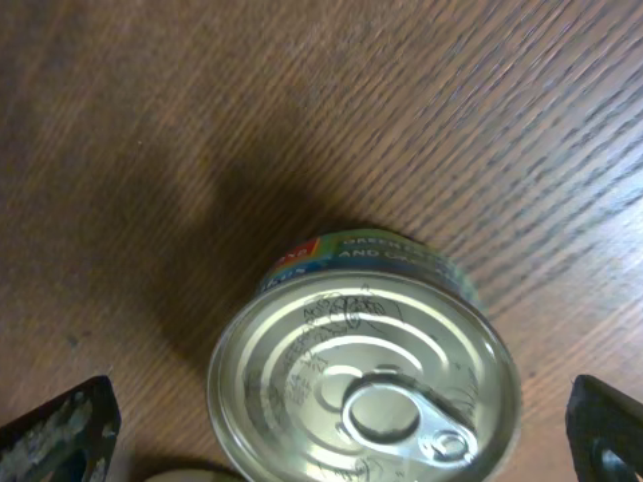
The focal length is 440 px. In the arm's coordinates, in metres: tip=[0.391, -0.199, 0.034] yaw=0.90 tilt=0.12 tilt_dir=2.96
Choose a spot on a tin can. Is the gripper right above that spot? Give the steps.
Tin can: at (363, 380)
Spot straight below the gripper: (347, 370)
Gap right in the image ≈ 0.004 m
Gap up in the image ≈ -0.003 m
Image right, in the arm's axes = (cos(yaw), sin(yaw)) = (cos(0.90), sin(0.90)) = (0.622, 0.783)
Image up, in the arm's axes = (-sin(yaw), cos(yaw)) = (-0.783, 0.622)
Move = gap right * image right + gap up * image up = 0.004 * (0.622, 0.783) + (-0.003) * (-0.783, 0.622) = (0.005, 0.001) m
Goal = tip + move = (0.391, -0.199) + (0.005, 0.001) = (0.396, -0.198) m
Length of the move = sqrt(0.005^2 + 0.001^2) = 0.005 m
Lined up (within 0.02 m)? 0.005 < 0.02, so yes
